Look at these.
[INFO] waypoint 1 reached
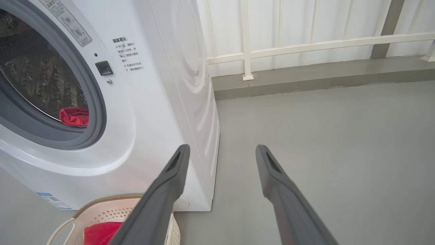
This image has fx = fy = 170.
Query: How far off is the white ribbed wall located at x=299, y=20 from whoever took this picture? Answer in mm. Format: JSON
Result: {"estimate_mm": 1006}
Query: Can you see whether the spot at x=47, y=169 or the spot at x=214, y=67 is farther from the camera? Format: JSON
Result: {"estimate": "spot at x=214, y=67"}
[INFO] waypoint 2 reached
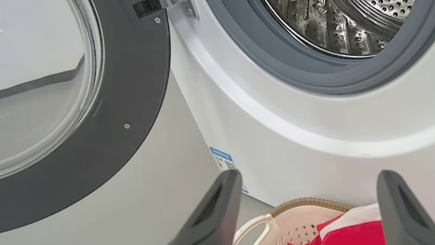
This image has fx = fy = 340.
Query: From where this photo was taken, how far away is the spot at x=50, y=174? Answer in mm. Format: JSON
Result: {"estimate_mm": 537}
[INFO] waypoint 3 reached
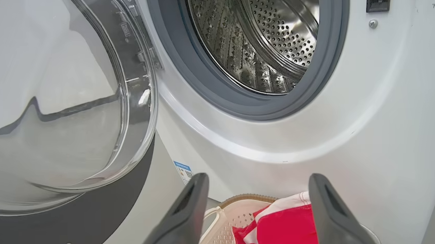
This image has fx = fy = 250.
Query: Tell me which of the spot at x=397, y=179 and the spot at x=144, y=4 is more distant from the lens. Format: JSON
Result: {"estimate": "spot at x=144, y=4"}
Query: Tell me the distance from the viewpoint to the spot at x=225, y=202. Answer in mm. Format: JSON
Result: {"estimate_mm": 521}
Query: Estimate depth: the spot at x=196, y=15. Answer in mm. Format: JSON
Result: {"estimate_mm": 557}
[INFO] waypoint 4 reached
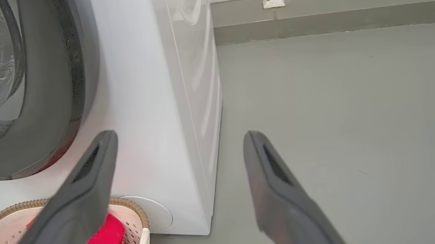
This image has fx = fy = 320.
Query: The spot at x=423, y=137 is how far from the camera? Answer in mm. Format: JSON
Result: {"estimate_mm": 727}
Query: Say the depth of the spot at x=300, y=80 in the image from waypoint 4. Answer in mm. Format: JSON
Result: {"estimate_mm": 946}
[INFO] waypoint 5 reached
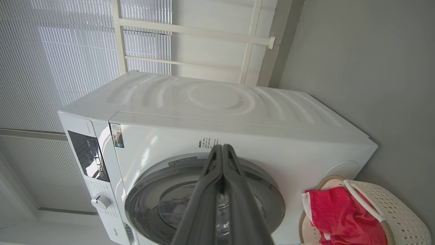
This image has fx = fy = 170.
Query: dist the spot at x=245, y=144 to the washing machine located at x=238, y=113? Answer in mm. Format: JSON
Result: {"estimate_mm": 100}
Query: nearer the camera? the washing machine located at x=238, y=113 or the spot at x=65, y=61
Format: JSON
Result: {"estimate": "washing machine located at x=238, y=113"}
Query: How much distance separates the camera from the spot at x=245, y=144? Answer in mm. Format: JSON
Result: {"estimate_mm": 421}
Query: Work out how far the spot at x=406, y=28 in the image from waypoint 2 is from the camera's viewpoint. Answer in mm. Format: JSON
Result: {"estimate_mm": 288}
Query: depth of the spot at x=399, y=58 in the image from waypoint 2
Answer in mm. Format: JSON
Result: {"estimate_mm": 312}
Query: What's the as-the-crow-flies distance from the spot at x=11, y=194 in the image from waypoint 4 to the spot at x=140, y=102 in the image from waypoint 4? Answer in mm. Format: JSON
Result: {"estimate_mm": 358}
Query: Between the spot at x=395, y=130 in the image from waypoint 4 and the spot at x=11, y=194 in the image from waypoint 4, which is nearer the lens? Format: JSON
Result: {"estimate": "spot at x=11, y=194 in the image from waypoint 4"}
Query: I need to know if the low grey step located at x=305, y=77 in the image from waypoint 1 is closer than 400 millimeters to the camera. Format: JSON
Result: {"estimate": false}
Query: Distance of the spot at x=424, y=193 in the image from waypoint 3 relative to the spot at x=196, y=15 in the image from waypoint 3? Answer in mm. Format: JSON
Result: {"estimate_mm": 521}
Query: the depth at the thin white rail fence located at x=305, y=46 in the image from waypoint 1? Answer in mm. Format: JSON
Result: {"estimate_mm": 1036}
